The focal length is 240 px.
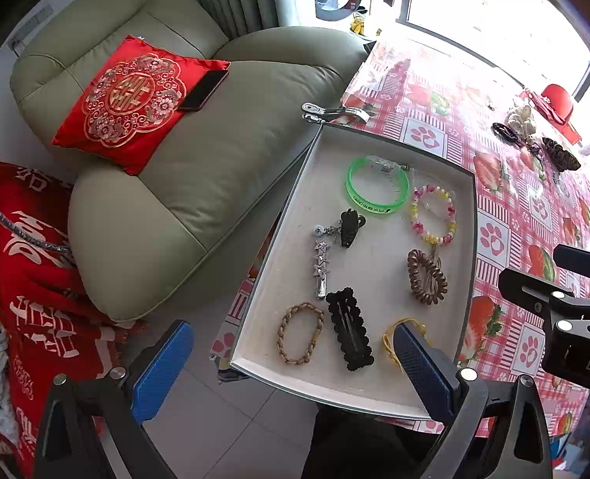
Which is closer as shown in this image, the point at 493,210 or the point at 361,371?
the point at 361,371

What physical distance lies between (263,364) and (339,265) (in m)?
0.13

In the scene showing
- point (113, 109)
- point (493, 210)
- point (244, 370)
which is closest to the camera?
point (244, 370)

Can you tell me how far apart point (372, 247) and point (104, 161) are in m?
0.68

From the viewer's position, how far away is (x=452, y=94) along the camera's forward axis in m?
0.34

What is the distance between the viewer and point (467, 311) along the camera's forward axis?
188mm

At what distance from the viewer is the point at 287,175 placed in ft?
1.64

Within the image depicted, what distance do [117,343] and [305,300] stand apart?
0.80m

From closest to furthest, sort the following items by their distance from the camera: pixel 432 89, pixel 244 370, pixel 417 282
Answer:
pixel 244 370, pixel 417 282, pixel 432 89

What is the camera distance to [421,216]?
253 mm

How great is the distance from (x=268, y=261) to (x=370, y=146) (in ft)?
0.63

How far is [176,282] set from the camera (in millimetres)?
401

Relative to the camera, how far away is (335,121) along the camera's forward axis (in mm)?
324

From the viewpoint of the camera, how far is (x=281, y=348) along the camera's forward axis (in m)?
0.22

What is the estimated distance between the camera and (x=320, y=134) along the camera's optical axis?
0.28 metres

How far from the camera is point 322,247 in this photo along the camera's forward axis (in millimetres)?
246

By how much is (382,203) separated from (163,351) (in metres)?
0.26

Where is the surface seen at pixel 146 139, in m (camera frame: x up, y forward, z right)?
(0.251, 0.464, -0.360)

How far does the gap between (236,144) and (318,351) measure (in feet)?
1.33

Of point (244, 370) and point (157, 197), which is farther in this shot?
point (157, 197)

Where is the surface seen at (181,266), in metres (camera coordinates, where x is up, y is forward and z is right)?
(-0.048, 0.399, -0.206)

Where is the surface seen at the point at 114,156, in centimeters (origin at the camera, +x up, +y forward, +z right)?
(21.7, 45.2, -45.3)

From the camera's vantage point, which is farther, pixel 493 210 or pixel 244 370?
pixel 493 210
